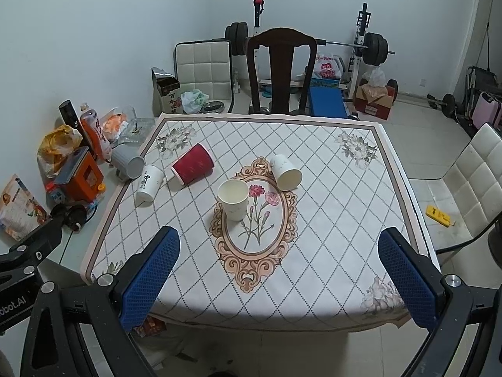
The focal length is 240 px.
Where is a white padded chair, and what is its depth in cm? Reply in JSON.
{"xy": [478, 183], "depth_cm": 86.9}
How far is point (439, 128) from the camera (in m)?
2.367
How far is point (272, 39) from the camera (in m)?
1.330
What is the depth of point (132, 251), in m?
0.509
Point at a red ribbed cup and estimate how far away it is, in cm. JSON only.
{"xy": [192, 163], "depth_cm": 66.1}
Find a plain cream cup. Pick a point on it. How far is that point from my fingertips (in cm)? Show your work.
Where the fingertips would meet: pixel (280, 226), depth ≈ 12.9 cm
Plain cream cup: pixel (233, 194), depth ≈ 56.3 cm
Forward = object depth − fingertip depth = 56.3 − 12.9 = 43.4 cm
Right of the fingertips ≈ -10.8 cm
Down from the fingertips ≈ 4.4 cm
Straight-line distance = √(forward² + right² + down²) = √(43.4² + (-10.8)² + 4.4²) = 44.9 cm
